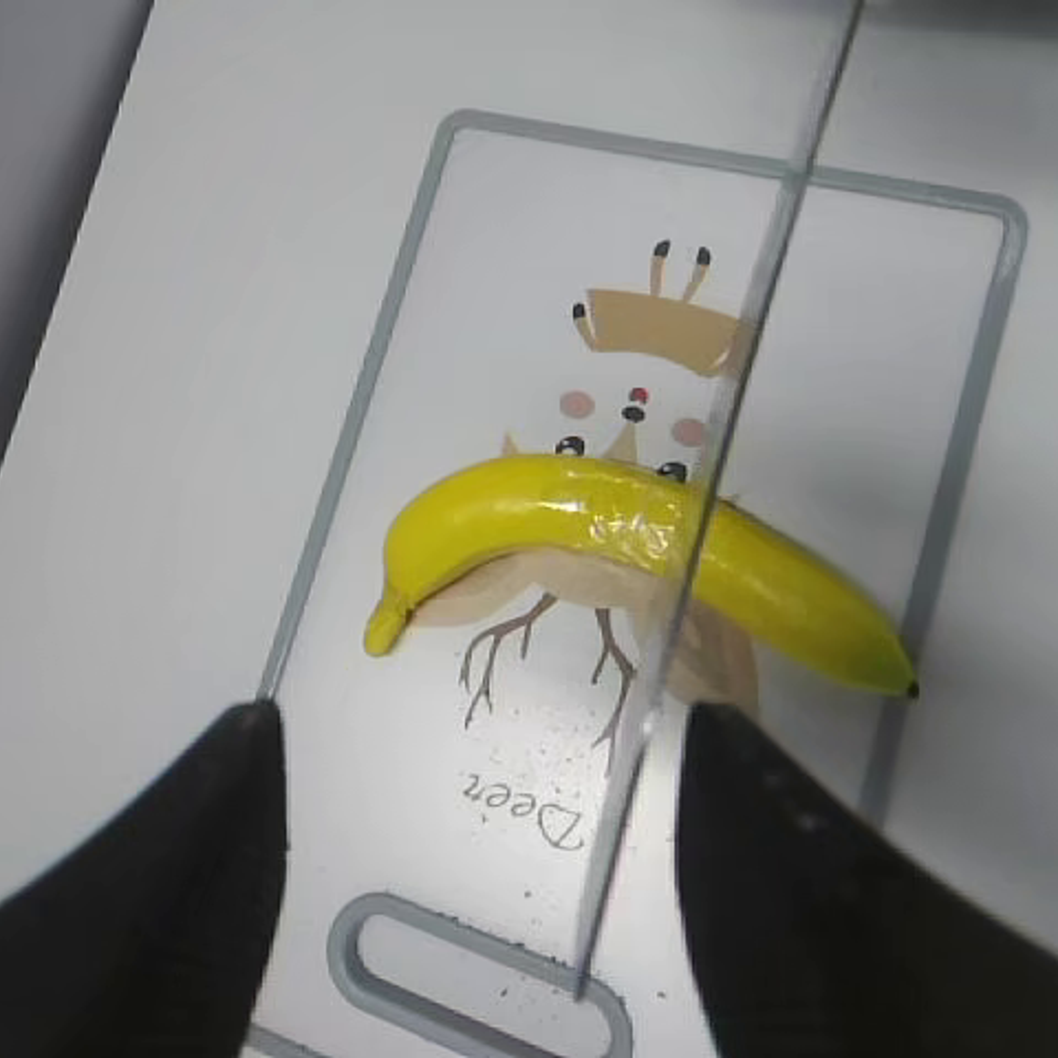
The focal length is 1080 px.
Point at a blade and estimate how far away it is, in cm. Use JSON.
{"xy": [627, 737], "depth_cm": 37.8}
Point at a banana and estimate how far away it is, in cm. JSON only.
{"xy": [602, 508], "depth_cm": 35.7}
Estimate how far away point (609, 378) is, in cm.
39.5
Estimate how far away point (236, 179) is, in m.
0.45
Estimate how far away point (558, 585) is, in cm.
39.0
